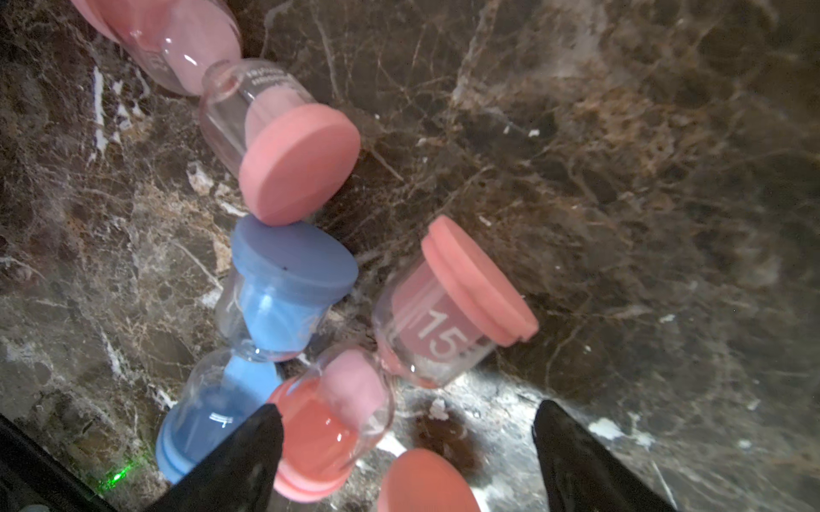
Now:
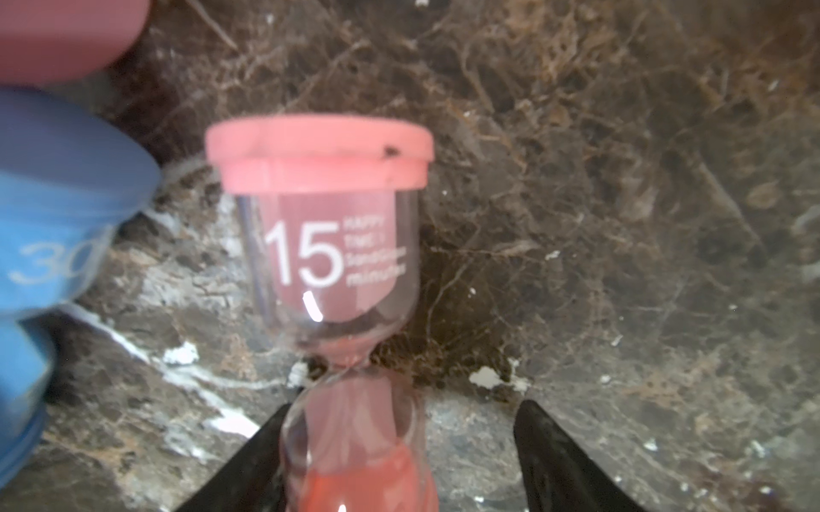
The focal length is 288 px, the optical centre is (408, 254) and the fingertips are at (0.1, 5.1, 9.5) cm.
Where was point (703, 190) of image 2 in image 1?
out of view
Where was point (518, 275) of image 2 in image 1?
[632, 336]
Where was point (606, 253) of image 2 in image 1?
[727, 317]
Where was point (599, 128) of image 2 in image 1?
[704, 208]
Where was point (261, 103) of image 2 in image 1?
[417, 213]
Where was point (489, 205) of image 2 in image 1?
[599, 276]
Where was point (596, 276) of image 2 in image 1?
[718, 339]
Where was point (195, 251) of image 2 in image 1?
[368, 312]
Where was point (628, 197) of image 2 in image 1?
[747, 266]
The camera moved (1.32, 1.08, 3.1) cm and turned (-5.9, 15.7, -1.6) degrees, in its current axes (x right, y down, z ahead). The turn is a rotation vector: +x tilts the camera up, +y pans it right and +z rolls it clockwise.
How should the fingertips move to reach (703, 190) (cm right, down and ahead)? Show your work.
In image 1: out of view, so can't triangulate
Depth: about 8.3 cm
Right of the camera: about 8.6 cm
Down from the camera: about -1.7 cm
From the fingertips = (right, down, depth) - fingertips = (8.6, -1.7, 8.3) - (0.1, 5.1, 9.5) = (8.5, -6.8, -1.2) cm
Is that point where the fingertips would close? no
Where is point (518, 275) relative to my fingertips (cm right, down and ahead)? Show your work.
In image 1: (632, 336)
Lens distortion: small, but non-square pixels can throw off triangulation
Depth: about 8.9 cm
Right of the camera = (x - centre x) * depth / focal length = (518 - 408) * 8.9 / 288 = 3.4 cm
Down from the camera = (y - centre y) * depth / focal length = (275 - 254) * 8.9 / 288 = 0.6 cm
From the fingertips = (right, down, depth) - fingertips = (3.4, 0.6, 8.9) - (0.1, 5.1, 9.5) = (3.3, -4.5, -0.6) cm
Is that point where the fingertips would close? no
